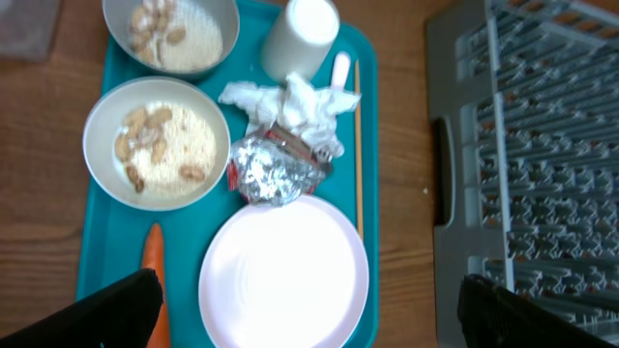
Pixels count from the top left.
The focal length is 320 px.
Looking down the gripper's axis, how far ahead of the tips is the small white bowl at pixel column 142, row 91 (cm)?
22.4 centimeters along the approach axis.
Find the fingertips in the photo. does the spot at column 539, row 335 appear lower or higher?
The spot at column 539, row 335 is lower in the photo.
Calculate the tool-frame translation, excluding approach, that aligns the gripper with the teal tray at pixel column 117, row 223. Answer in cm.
The gripper should go 18.2 centimeters left and 10.0 centimeters down.
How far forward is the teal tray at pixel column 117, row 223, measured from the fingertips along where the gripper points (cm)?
Something like 17.4 centimeters.
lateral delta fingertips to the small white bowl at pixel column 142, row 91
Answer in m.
About 0.155 meters left, I think.
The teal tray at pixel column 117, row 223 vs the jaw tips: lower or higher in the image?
In the image, the teal tray at pixel column 117, row 223 appears higher than the jaw tips.
